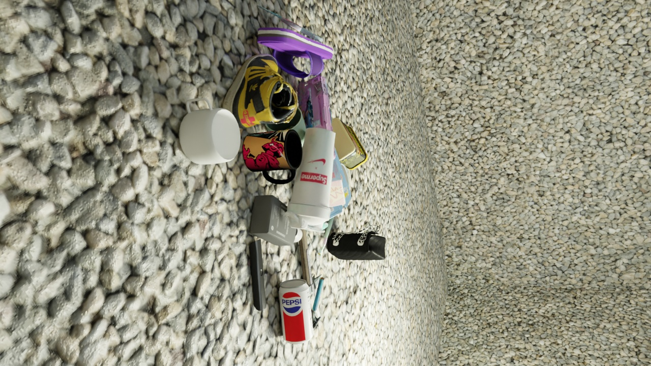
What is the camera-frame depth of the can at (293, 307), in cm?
106.6
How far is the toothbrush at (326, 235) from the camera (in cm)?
133.5
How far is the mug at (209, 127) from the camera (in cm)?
79.0
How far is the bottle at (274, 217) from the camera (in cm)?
103.9
